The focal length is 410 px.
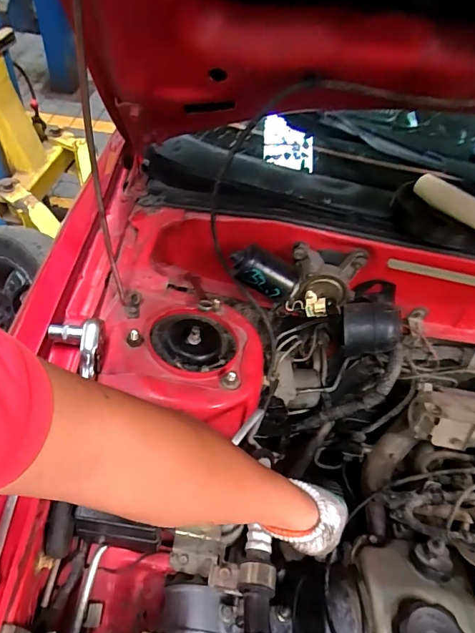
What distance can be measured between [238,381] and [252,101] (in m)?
0.330

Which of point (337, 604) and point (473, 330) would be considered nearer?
point (337, 604)

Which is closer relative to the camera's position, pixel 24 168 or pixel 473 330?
pixel 473 330

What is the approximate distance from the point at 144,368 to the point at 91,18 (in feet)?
1.263

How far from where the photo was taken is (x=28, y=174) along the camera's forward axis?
5.634 ft

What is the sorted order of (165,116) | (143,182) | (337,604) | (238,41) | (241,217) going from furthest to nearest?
(143,182) > (241,217) > (165,116) > (238,41) > (337,604)

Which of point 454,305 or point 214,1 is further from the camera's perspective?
point 454,305

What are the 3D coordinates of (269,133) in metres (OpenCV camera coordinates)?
(0.069, -0.437, 1.098)

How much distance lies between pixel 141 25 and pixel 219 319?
12.70 inches

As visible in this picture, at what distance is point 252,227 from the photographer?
62.1 centimetres

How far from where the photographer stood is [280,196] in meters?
0.626

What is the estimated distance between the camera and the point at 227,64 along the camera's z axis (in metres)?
0.474

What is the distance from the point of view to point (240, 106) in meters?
0.539

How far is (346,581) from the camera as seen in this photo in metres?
0.431

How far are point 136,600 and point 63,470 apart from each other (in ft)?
1.183

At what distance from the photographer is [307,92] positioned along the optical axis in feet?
1.662

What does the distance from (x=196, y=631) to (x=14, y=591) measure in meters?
0.198

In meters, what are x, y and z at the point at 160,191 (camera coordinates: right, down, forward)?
(-0.127, -0.192, 0.680)

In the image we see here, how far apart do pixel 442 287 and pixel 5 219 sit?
1.679 m

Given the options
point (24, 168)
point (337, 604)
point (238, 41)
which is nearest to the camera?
point (337, 604)

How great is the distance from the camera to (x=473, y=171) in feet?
2.229

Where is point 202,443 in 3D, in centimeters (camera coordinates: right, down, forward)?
(-2.6, 9.5, 28.8)

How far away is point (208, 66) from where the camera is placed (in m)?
0.480
